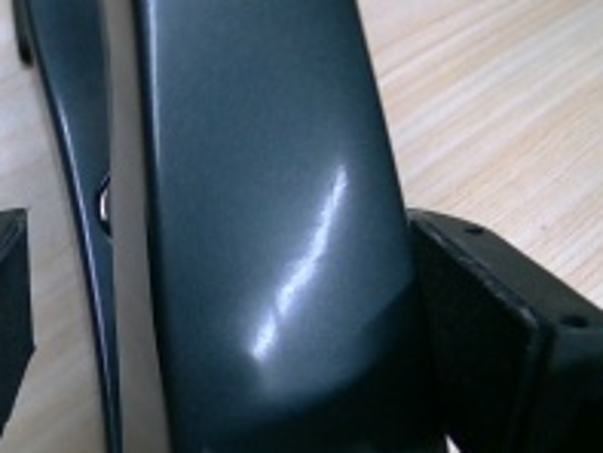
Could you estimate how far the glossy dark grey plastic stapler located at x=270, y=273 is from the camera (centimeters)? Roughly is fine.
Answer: 8 cm
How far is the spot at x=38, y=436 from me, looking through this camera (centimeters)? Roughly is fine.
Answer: 14 cm
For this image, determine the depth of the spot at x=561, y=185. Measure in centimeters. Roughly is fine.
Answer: 21 cm
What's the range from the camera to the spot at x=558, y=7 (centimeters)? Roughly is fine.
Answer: 22 cm
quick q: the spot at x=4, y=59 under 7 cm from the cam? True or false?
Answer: False
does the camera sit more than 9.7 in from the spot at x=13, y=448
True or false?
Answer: False
